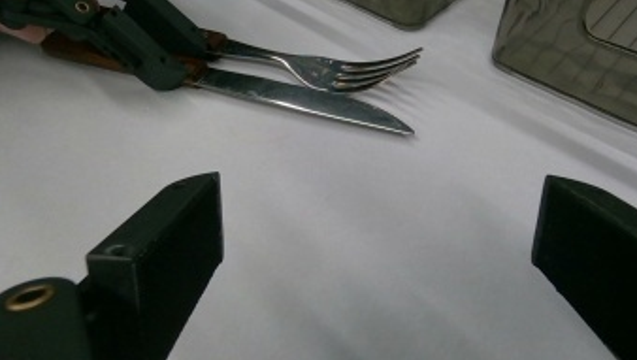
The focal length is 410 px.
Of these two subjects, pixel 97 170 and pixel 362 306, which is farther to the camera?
pixel 97 170

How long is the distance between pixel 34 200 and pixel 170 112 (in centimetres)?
6.6

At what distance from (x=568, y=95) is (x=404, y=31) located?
3.46 inches

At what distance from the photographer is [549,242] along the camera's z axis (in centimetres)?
9.0

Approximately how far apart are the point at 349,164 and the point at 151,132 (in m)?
0.092

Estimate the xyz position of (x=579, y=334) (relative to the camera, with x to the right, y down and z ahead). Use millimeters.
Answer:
(78, 46, 120)

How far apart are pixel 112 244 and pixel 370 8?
0.200 m

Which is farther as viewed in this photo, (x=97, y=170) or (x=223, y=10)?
(x=223, y=10)

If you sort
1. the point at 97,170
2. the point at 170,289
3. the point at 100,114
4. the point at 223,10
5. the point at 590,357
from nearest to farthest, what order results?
the point at 170,289 < the point at 590,357 < the point at 97,170 < the point at 100,114 < the point at 223,10

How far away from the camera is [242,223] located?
6.11 inches

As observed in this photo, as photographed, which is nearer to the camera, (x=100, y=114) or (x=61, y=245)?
(x=61, y=245)

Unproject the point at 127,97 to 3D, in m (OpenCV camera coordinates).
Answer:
(-0.095, -0.041, 0.205)

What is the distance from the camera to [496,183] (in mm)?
155

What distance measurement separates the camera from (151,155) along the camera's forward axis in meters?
0.180

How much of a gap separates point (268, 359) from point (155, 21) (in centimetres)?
16.5

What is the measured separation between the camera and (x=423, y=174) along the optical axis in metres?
0.160

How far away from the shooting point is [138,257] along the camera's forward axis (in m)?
0.064

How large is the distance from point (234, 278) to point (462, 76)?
13.8cm

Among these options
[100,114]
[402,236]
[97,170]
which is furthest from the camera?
[100,114]

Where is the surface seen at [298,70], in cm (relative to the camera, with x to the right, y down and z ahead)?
(-1.0, -5.4, 20.1)

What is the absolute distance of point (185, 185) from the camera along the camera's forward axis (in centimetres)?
8.7

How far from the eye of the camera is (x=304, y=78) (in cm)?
19.9

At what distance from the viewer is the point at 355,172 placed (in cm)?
16.4
